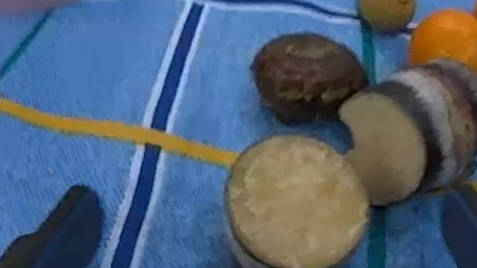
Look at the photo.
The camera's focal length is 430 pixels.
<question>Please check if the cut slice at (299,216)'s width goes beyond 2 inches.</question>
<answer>No</answer>
